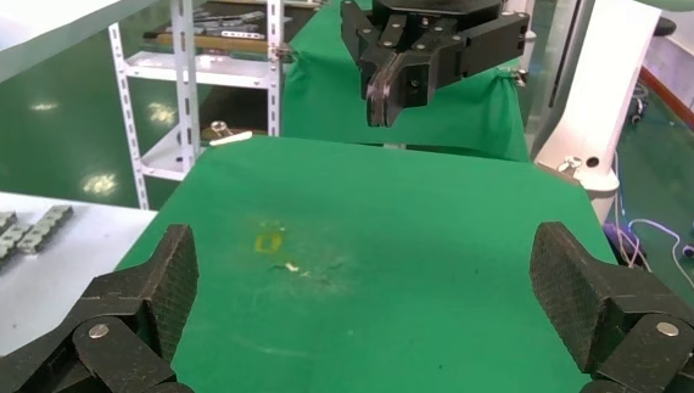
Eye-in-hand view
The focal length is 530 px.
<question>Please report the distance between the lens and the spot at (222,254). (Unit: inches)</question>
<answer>That's 24.5 inches.</answer>
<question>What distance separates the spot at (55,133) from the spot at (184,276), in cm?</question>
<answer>Looks like 280.0 centimetres.</answer>
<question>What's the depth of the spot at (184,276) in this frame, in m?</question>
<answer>Depth: 0.141 metres.</answer>
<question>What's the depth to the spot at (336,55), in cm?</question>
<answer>I'd estimate 137.5 centimetres.</answer>
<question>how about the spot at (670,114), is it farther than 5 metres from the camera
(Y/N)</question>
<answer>N</answer>
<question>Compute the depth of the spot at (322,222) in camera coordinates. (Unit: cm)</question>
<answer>Somewhere near 69.3 centimetres.</answer>
